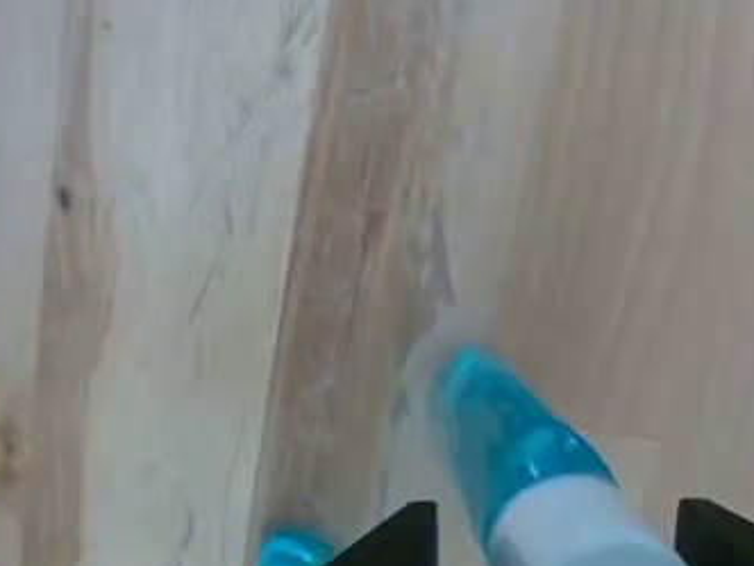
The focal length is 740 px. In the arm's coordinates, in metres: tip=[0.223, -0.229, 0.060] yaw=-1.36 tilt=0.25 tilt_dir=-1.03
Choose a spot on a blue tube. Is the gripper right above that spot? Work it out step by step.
Blue tube: pixel (548, 514)
Going straight down, the gripper lands at: (553, 524)
Error right in the picture ~ -0.005 m
Error up in the picture ~ 0.008 m
Picture right, in the arm's axes = (cos(yaw), sin(yaw)) = (cos(-1.36), sin(-1.36)) = (0.209, -0.978)
Picture up, in the arm's axes = (-sin(yaw), cos(yaw)) = (0.978, 0.209)
Move = error right * picture right + error up * picture up = -0.005 * (0.209, -0.978) + 0.008 * (0.978, 0.209) = (0.007, 0.007) m
New position = tip + move = (0.223, -0.229) + (0.007, 0.007) = (0.230, -0.222) m
Distance to move = sqrt(0.007**2 + 0.007**2) = 0.010 m
Lined up (within 0.02 m)? 0.010 < 0.02, so yes
